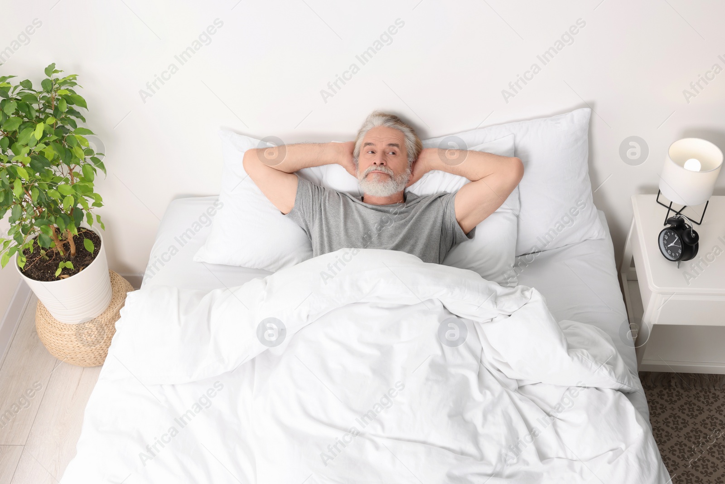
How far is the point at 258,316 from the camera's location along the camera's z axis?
1403 millimetres

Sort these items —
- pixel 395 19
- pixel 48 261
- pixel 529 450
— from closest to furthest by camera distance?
pixel 529 450
pixel 395 19
pixel 48 261

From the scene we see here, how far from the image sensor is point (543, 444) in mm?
1288

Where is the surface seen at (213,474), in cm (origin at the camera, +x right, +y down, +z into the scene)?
(-35, 55, 128)

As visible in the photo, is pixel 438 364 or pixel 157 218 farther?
pixel 157 218

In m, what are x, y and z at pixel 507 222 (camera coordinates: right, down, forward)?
(0.48, -0.07, 1.79)

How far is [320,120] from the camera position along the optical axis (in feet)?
6.26

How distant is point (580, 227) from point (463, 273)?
68 centimetres

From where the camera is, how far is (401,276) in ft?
4.58

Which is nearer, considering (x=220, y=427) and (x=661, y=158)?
(x=220, y=427)

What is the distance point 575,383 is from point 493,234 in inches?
22.5

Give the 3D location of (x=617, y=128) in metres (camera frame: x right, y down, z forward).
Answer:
(0.87, -0.39, 1.86)

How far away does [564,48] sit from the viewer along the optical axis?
1692mm

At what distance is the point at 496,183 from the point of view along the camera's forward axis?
1.71 meters

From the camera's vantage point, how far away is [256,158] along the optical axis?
6.01ft

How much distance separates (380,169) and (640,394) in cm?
98

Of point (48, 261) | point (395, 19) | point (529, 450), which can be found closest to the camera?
point (529, 450)

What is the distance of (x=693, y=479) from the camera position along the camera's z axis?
70.2 inches

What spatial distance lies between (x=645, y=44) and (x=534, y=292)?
88cm

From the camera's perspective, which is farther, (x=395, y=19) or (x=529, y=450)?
(x=395, y=19)

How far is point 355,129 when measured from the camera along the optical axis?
192 cm

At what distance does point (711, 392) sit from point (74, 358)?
2.38 m

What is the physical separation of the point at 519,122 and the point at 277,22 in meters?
0.86
